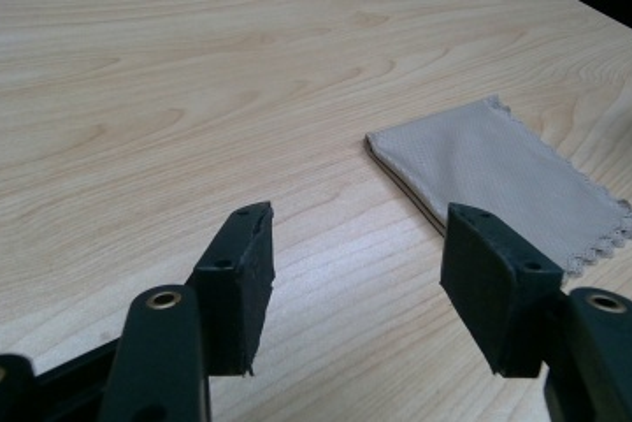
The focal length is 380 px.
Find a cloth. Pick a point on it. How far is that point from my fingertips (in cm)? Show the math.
Where the fingertips would meet: pixel (354, 236), depth ≈ 11.4 cm
Cloth: pixel (509, 180), depth ≈ 23.0 cm
Forward = object depth − fingertip depth = 23.0 − 11.4 = 11.6 cm
Right of the fingertips ≈ 10.4 cm
Down from the fingertips ≈ -2.6 cm
Straight-line distance = √(forward² + right² + down²) = √(11.6² + 10.4² + (-2.6)²) = 15.8 cm
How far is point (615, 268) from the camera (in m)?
0.202
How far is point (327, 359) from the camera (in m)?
0.148
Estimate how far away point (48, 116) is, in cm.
20.2
